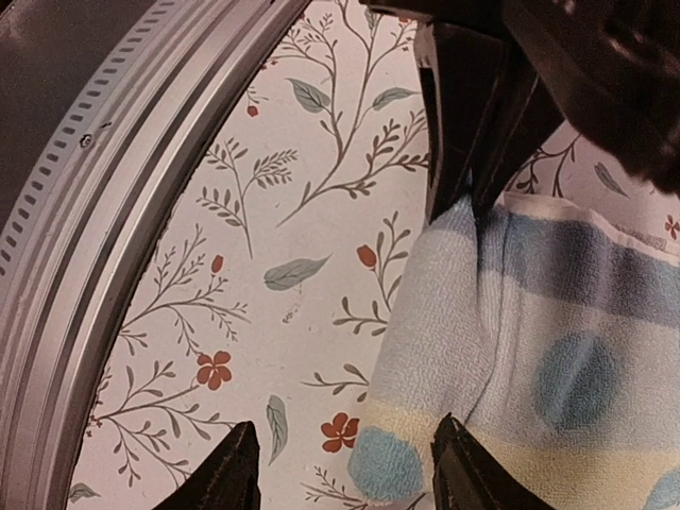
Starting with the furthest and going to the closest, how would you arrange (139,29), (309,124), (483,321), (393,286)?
(139,29) → (309,124) → (393,286) → (483,321)

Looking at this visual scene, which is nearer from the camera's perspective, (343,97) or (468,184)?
(468,184)

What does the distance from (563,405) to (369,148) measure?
0.484 ft

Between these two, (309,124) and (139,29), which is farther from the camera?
(139,29)

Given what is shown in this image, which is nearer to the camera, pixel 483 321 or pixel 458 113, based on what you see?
pixel 458 113

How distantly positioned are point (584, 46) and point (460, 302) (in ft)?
0.319

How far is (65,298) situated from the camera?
165 millimetres

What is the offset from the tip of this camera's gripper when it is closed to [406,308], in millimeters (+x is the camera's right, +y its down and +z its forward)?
(21, -33, 27)

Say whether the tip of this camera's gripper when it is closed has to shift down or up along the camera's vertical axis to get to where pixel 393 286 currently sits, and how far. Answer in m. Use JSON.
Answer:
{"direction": "up", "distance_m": 0.038}

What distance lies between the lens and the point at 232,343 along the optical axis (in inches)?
6.05

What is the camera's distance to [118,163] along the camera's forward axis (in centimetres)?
18.6

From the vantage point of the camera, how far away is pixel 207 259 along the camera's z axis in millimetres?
165

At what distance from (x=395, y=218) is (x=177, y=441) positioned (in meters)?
0.147

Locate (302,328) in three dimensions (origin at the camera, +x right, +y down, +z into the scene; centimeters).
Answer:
(-1.7, 3.3, 15.3)

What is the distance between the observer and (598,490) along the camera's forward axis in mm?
103

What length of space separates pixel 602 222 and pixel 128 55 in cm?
31.8

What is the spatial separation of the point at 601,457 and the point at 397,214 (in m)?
0.144

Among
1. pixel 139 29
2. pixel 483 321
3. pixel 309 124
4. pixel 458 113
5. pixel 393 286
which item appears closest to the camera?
pixel 458 113

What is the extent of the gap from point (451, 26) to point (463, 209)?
0.216 feet

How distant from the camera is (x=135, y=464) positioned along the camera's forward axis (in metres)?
0.139

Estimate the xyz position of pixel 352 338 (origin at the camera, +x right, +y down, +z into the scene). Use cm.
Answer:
(0.5, 3.6, 15.1)

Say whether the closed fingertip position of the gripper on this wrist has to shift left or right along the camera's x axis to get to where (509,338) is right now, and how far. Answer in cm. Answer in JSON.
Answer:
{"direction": "right", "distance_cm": 6.4}

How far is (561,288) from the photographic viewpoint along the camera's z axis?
130 mm

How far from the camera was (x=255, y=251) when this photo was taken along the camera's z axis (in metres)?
0.165

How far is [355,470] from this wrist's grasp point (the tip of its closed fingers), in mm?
20

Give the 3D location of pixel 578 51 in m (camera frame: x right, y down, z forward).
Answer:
(0.024, -0.021, 0.028)

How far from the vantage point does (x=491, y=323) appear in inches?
4.96
